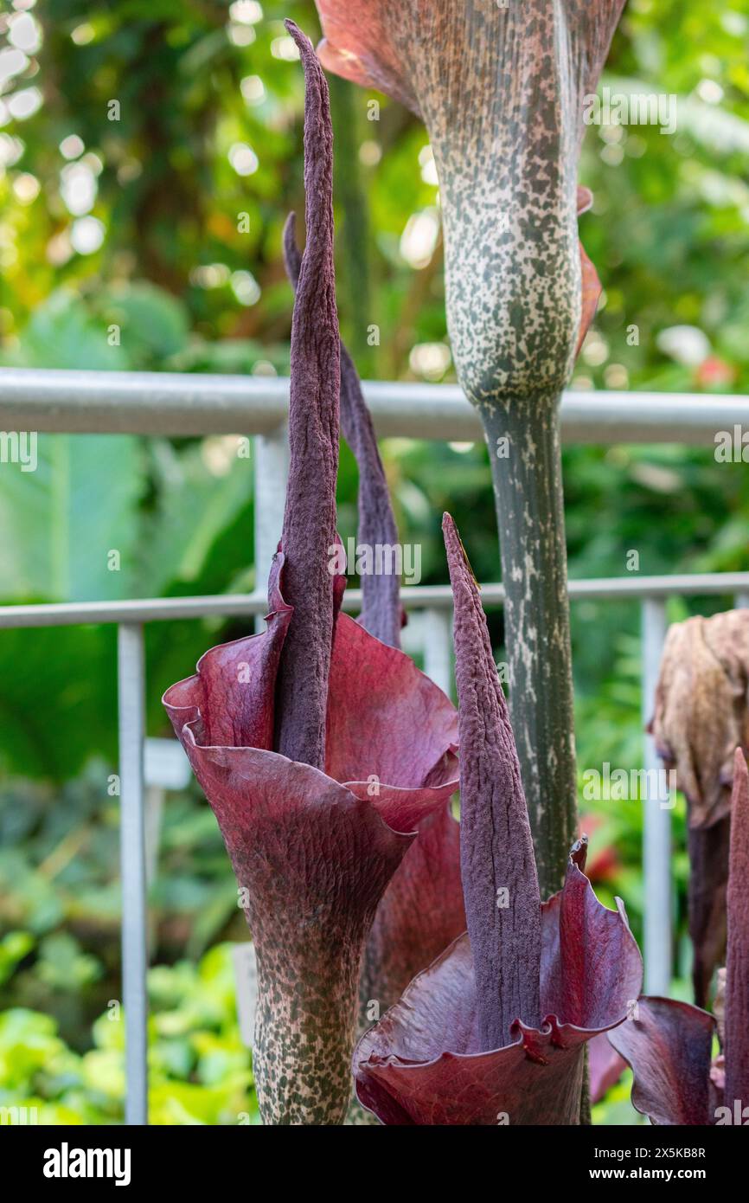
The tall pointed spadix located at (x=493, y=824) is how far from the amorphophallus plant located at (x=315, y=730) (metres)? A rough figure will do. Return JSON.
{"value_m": 0.17}
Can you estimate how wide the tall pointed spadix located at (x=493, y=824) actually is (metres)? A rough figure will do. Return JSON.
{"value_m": 0.05}
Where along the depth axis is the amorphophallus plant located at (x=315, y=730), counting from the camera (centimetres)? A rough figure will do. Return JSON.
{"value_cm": 125}
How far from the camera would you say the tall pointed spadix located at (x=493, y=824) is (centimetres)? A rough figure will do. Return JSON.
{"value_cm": 118}
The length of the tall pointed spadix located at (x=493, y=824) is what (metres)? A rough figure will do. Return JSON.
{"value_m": 0.39}
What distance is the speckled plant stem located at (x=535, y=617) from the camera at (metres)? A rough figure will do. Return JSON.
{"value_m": 1.39}
